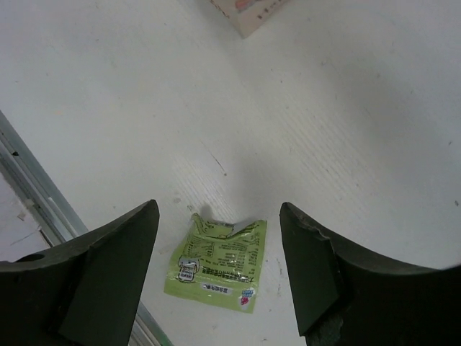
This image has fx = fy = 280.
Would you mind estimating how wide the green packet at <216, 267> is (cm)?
Approximately 8.5 centimetres
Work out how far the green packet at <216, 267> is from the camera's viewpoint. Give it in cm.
Approximately 27.1 centimetres
